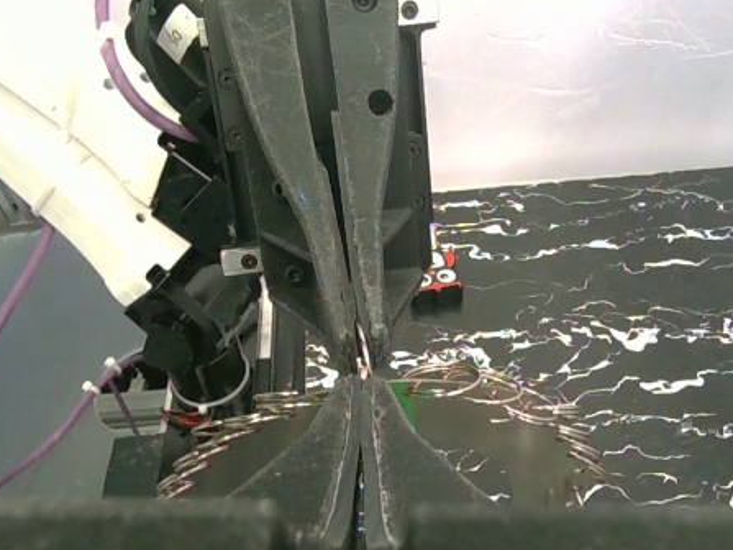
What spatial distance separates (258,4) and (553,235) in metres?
0.519

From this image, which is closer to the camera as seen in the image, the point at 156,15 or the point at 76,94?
the point at 156,15

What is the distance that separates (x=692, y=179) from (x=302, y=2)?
2.101 feet

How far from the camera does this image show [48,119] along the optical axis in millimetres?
390

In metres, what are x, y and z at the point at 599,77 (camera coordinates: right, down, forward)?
(0.253, -0.213, 0.704)

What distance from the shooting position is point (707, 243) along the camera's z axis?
63.8cm

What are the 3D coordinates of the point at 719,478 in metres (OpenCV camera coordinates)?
(0.256, 0.148, 0.455)

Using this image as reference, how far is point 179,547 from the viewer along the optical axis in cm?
3.1

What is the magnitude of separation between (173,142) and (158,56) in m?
0.047

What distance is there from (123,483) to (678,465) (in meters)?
0.418

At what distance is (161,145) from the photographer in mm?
333

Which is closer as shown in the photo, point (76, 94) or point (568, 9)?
point (76, 94)

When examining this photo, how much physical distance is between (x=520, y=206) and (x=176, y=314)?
41.1 centimetres

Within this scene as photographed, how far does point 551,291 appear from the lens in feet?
1.984

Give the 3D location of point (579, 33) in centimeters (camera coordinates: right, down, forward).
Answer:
(22.0, -24.8, 67.1)

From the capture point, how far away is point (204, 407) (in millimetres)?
506

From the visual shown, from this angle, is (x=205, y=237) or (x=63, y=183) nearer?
(x=205, y=237)

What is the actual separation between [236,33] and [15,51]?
0.203 m

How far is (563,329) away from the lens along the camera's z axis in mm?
570

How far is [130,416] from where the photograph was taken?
51.9 centimetres

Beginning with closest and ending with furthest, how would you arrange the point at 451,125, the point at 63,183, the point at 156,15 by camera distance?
the point at 156,15 → the point at 63,183 → the point at 451,125

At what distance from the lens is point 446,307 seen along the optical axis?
0.598m

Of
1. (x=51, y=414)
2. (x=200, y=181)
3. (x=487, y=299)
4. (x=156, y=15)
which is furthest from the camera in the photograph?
(x=487, y=299)
